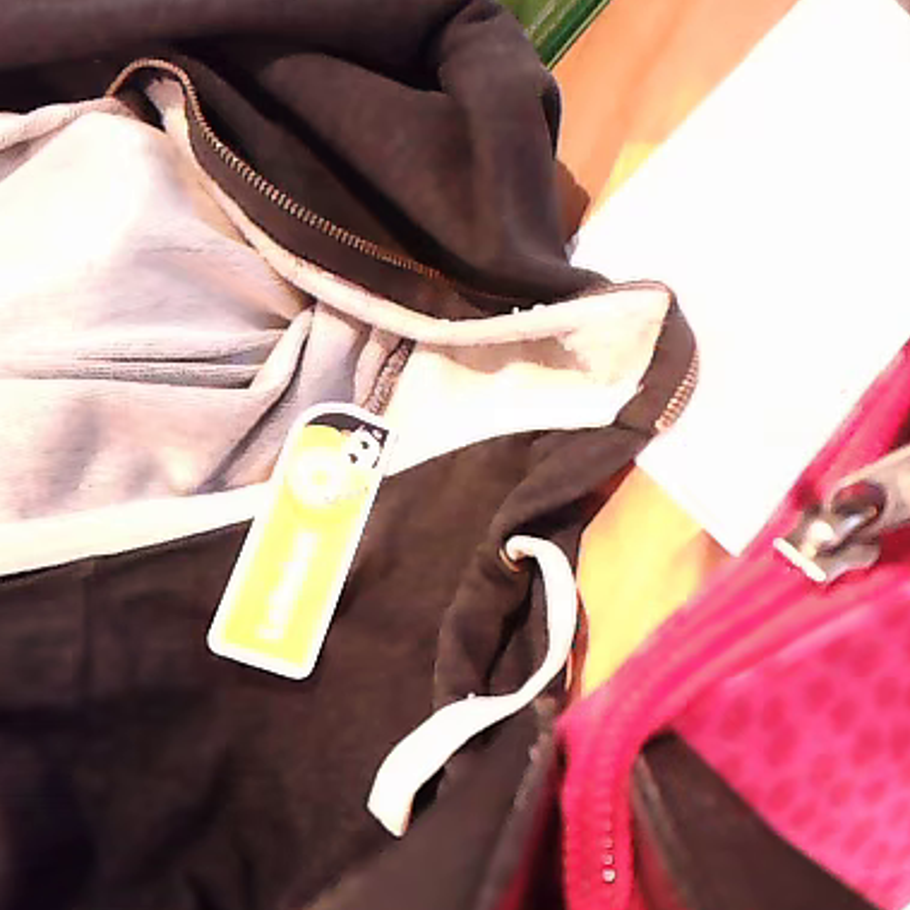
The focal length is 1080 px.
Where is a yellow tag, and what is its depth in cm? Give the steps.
Pixel: (301, 543)
Edge pixels: (256, 665), (348, 407)
Size in the image = √((348 - 256)² + (665 - 407)²) = 274 px
Real size ≈ 9.9 cm
Distance from the camera = focal length × real size / size in the image = 1080 × 9.9 / 274 = 39.0 cm
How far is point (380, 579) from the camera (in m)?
0.387
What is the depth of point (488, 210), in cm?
38.0
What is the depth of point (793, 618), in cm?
12.3
